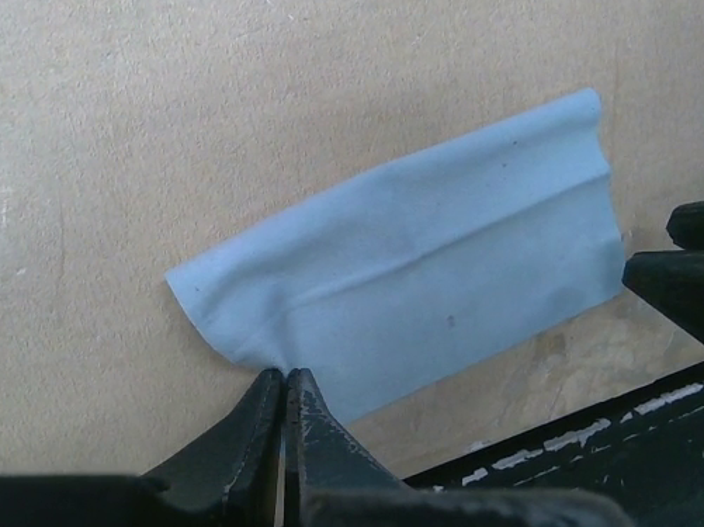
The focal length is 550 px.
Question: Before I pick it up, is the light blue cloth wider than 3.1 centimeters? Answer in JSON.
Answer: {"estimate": true}

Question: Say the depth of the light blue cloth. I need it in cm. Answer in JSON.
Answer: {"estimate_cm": 16.4}

